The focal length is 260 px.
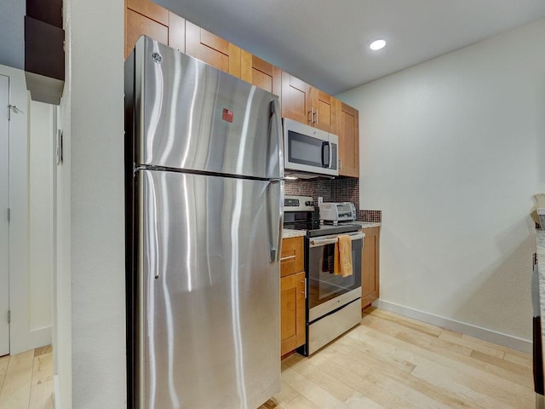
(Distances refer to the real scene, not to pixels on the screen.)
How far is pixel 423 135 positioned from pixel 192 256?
8.01 feet

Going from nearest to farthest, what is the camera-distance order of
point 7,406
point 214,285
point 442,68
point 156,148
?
point 156,148 < point 214,285 < point 7,406 < point 442,68

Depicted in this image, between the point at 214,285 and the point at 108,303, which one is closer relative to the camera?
the point at 108,303

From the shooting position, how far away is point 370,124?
2883mm

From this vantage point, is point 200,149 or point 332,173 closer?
point 200,149

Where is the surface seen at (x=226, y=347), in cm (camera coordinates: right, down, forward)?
(-22, 67, 122)

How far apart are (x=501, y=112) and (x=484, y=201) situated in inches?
28.8

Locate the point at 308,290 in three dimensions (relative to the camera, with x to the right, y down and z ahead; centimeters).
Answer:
(26, 63, 188)

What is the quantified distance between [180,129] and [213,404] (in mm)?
1221

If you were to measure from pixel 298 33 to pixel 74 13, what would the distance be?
170cm

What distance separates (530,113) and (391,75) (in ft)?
4.01

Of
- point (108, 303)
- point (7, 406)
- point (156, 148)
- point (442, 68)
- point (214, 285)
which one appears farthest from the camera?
point (442, 68)

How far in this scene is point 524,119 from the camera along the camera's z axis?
1987 millimetres

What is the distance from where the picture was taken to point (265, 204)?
1371mm

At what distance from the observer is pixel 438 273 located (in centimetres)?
239

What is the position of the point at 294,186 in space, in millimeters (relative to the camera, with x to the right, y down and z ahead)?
(233, -196, 2758)

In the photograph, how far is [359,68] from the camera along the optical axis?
2576 mm

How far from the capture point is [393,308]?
2684mm

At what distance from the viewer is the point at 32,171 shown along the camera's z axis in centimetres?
218

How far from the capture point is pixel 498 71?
2.10 meters

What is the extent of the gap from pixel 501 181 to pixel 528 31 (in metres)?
1.15

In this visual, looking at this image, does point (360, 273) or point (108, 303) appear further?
point (360, 273)

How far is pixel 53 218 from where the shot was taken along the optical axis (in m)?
1.55
